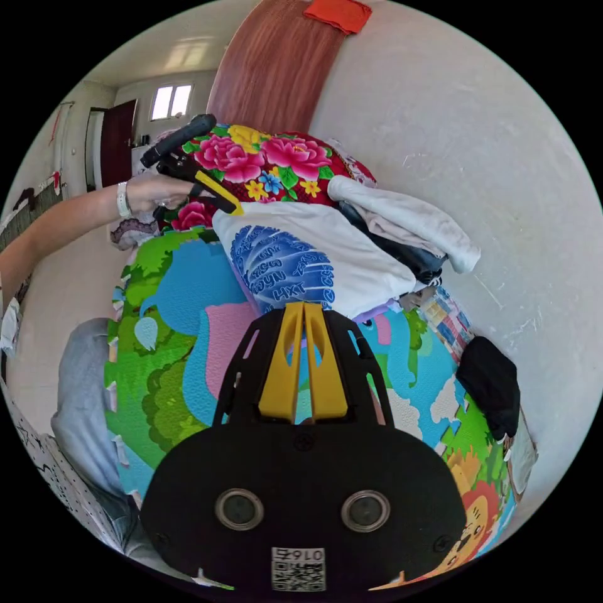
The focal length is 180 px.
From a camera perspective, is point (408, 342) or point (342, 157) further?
point (342, 157)

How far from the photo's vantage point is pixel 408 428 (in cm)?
22.8

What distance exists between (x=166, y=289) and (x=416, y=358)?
0.547 metres

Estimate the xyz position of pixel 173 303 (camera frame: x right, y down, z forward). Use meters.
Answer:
(-0.234, -0.007, 0.268)

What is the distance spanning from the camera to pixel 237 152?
440mm

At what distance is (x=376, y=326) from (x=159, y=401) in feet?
1.375

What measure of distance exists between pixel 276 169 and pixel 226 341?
0.572 metres

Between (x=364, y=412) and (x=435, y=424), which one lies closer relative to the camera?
(x=364, y=412)

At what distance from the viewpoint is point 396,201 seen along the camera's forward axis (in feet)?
1.245

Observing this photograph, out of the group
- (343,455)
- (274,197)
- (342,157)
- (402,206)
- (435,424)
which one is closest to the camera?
(343,455)

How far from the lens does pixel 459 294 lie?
54.9 cm

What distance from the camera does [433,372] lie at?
12.73 inches

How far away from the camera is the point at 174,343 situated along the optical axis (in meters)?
0.226

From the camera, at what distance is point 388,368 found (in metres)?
0.305

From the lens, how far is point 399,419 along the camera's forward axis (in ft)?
0.776

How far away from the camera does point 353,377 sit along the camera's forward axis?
7.0cm

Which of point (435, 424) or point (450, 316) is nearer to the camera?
point (435, 424)

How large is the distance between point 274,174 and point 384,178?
56.6 centimetres

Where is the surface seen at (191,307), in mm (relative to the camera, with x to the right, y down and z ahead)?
(-197, 1, 275)

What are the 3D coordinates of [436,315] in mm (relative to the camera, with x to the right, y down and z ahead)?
(450, 30, 493)

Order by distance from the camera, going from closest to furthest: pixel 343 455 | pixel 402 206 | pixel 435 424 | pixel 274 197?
pixel 343 455
pixel 435 424
pixel 402 206
pixel 274 197

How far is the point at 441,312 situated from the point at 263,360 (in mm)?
680

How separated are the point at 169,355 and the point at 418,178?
3.309ft
